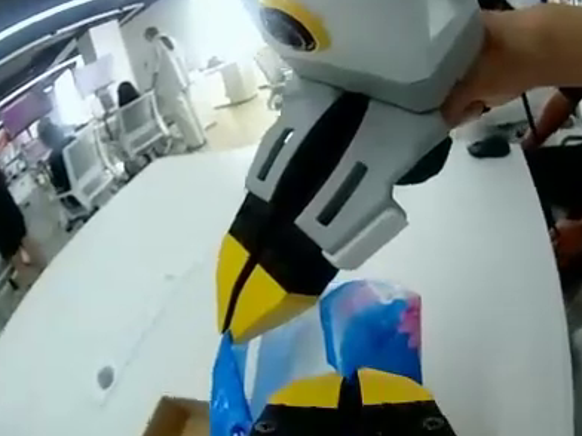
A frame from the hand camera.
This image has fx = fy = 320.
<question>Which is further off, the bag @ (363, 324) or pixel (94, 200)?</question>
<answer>pixel (94, 200)</answer>
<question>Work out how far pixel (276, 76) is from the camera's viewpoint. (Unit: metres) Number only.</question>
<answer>2.73</answer>
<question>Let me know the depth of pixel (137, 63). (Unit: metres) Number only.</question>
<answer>4.88</answer>
